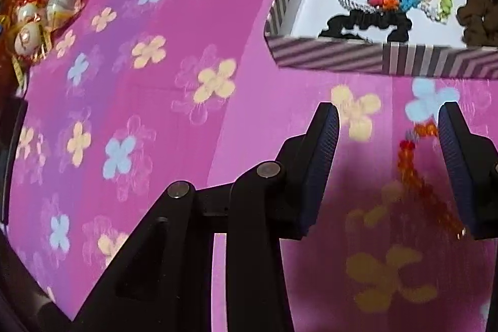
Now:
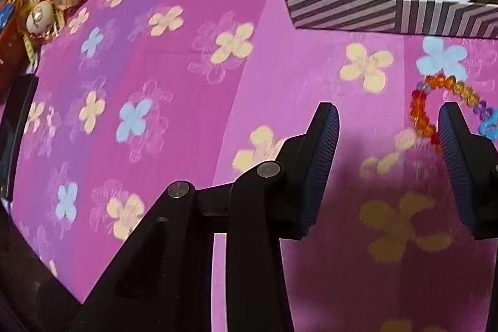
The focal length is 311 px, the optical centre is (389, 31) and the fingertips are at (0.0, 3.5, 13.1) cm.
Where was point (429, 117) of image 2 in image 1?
[417, 170]
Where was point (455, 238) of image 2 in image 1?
[442, 289]
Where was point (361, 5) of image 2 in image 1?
[346, 48]
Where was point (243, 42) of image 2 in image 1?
[225, 80]
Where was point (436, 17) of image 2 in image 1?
[426, 60]
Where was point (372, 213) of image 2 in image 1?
[358, 265]
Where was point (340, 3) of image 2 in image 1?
[324, 46]
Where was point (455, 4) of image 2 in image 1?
[448, 49]
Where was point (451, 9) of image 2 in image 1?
[443, 53]
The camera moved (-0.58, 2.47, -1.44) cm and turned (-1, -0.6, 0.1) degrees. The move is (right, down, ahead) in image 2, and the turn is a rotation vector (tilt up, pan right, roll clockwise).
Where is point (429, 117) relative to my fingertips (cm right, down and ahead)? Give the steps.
Same point in image 1: (417, 170)
Lens distortion: too large to triangulate
Depth ≈ 18.6 cm
Right of the camera ≈ 2.5 cm
Down from the camera ≈ 5.3 cm
Offset = (right, down, depth) − fingertips = (2.5, 5.3, 18.6) − (0.0, 3.5, 13.1) = (2.5, 1.8, 5.5) cm
Would the fingertips close on that exact spot? no
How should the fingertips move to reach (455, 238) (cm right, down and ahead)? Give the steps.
Same point in image 1: (442, 289)
Lens distortion: too large to triangulate
Depth ≈ 13.8 cm
Right of the camera ≈ 3.6 cm
Down from the camera ≈ 11.2 cm
Offset = (right, down, depth) − fingertips = (3.6, 11.2, 13.8) − (0.0, 3.5, 13.1) = (3.6, 7.7, 0.7) cm
Would the fingertips close on that exact spot? no
